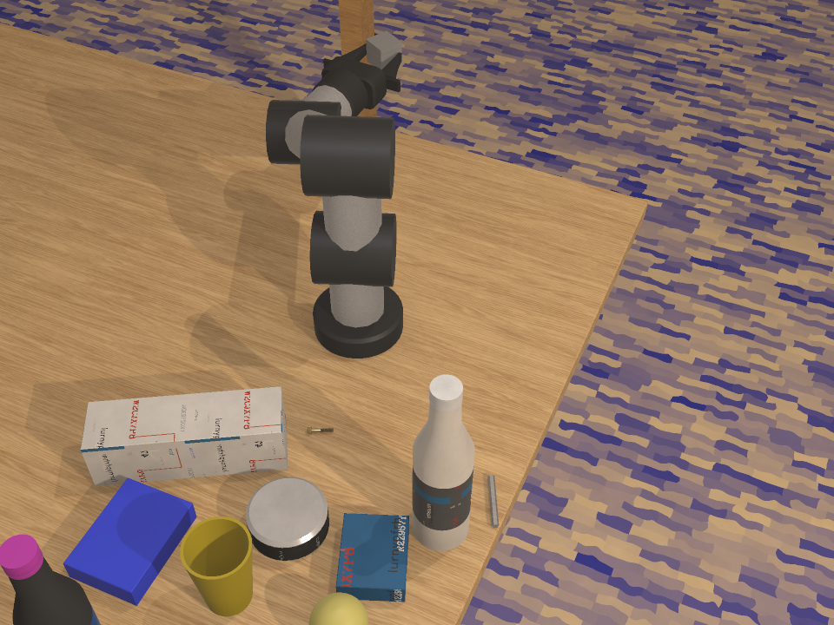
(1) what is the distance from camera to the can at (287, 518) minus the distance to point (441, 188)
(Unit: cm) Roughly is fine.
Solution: -43
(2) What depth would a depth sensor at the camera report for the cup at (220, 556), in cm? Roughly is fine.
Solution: 97
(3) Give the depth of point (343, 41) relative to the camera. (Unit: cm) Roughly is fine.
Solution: 221
